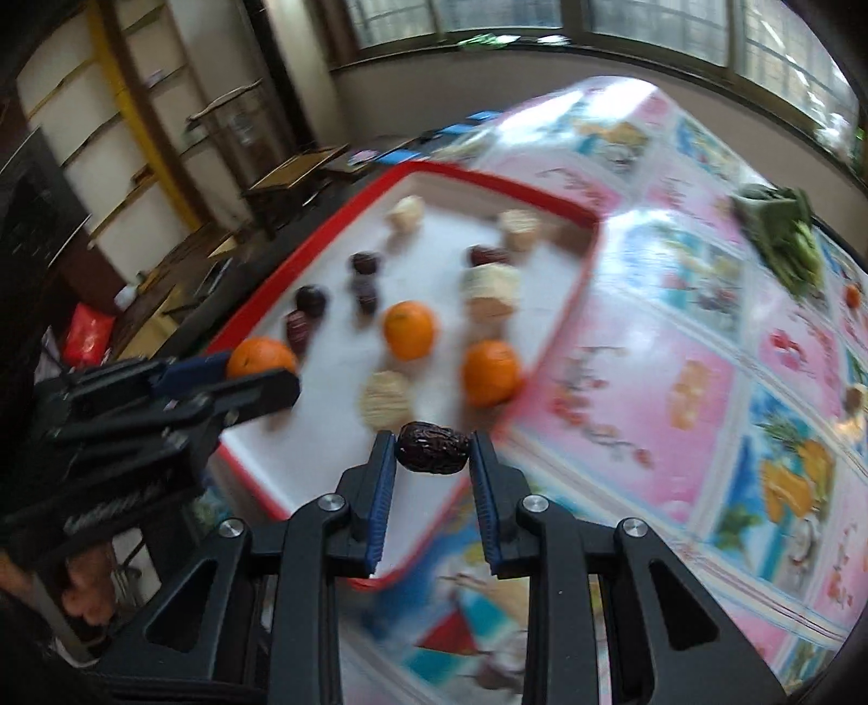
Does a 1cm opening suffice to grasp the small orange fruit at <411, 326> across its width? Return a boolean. False
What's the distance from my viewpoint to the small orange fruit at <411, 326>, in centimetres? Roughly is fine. The small orange fruit at <411, 326> is at a depth of 19cm.
